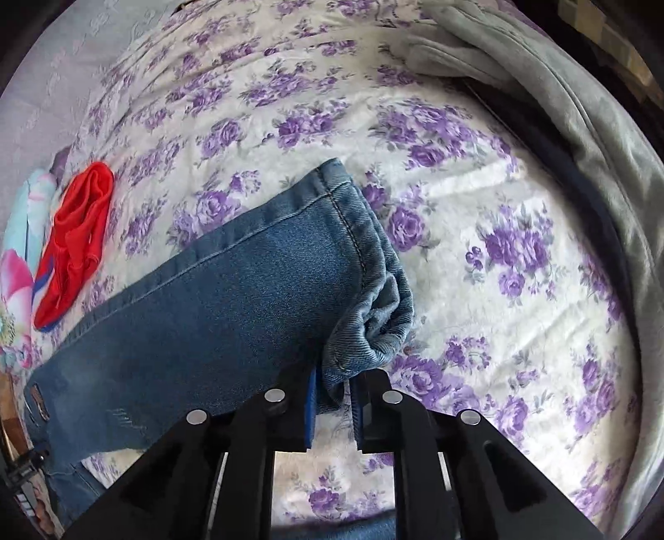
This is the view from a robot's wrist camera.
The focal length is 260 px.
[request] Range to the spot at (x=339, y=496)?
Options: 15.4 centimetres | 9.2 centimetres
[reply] 9.2 centimetres
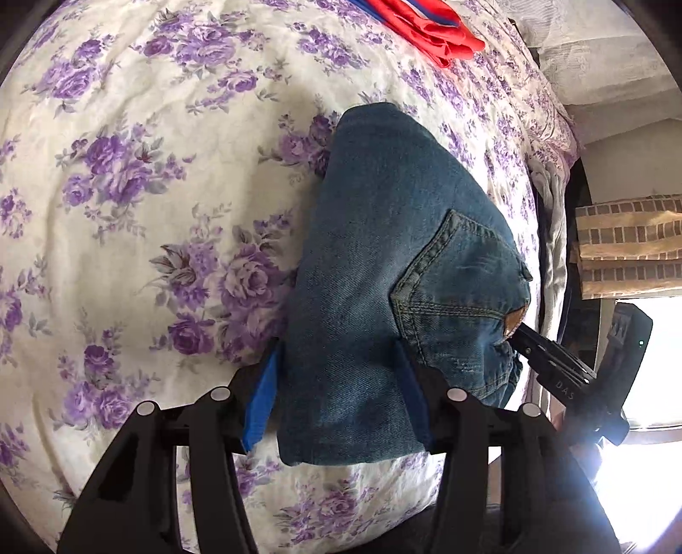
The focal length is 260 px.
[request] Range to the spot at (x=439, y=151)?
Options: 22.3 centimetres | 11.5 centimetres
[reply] 11.5 centimetres
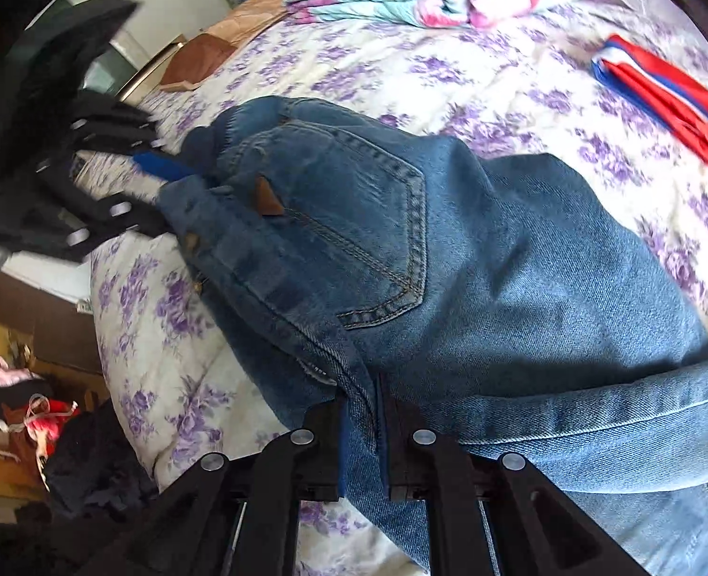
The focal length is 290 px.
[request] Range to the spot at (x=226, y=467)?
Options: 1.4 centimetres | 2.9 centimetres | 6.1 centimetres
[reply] 6.1 centimetres
